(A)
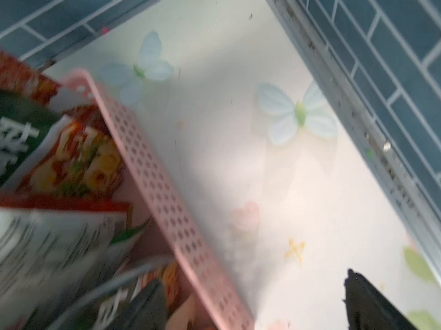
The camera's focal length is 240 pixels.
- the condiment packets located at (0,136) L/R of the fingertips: left
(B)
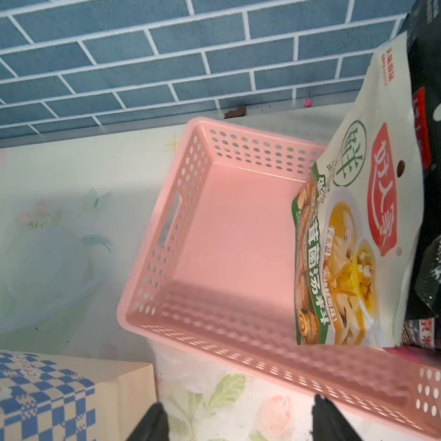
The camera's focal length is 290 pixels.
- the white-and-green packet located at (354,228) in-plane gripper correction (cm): 8.6 to the right / 0.3 up
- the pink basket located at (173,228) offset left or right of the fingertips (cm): 8.0 to the left
